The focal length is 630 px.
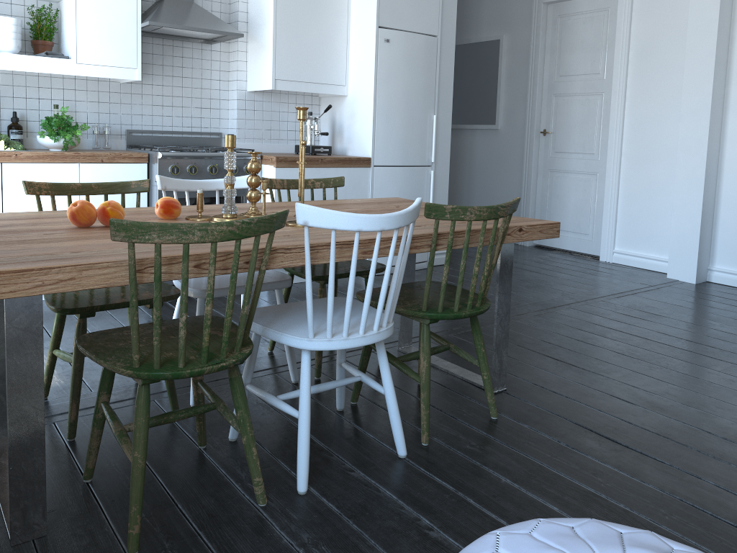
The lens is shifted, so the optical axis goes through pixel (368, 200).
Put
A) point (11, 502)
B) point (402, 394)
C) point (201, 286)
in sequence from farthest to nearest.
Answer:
point (402, 394) > point (201, 286) > point (11, 502)

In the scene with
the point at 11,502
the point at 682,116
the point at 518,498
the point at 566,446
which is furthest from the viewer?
the point at 682,116

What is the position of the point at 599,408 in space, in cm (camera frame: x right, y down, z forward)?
(90, 81, 248)

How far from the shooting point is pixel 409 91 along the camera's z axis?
186 inches

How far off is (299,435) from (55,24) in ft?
11.0

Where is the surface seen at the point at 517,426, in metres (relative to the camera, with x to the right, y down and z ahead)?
(0.54, 0.82, 2.30)

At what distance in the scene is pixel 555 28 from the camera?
602cm

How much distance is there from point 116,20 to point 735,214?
4541mm

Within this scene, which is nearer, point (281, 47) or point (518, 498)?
point (518, 498)

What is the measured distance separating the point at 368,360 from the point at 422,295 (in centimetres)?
33

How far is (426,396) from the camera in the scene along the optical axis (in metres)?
2.15

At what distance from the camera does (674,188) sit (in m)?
4.91

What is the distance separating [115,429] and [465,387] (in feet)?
4.77

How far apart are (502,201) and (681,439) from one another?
4.41 m

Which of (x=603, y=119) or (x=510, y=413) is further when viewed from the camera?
(x=603, y=119)

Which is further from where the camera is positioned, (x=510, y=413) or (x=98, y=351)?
(x=510, y=413)

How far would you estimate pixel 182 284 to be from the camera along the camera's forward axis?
1.51m

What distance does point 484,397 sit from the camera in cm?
255

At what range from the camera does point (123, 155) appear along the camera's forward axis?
386 centimetres

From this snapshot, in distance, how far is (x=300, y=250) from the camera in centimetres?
179

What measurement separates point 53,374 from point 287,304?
46.6 inches

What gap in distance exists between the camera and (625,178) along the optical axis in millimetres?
5448

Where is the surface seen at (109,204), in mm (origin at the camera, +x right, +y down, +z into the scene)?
(-821, 10, 2011)
